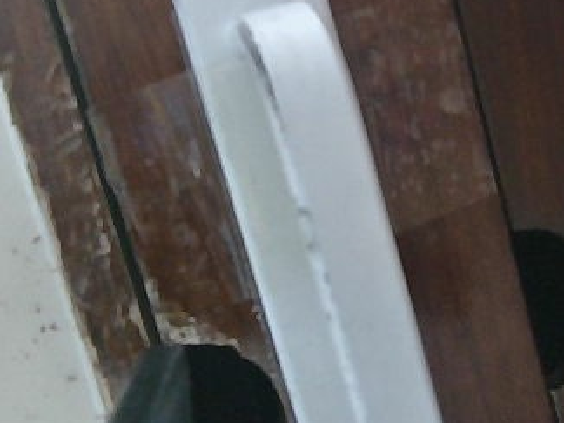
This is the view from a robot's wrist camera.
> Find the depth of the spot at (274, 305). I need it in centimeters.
approx. 16.5 centimeters
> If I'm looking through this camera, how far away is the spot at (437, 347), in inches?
approx. 7.1 inches
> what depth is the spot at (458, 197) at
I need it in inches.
approx. 6.9 inches
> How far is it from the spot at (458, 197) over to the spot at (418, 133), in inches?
approx. 0.7 inches
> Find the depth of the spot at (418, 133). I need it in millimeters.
approx. 172 millimeters
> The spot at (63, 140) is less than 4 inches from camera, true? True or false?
false
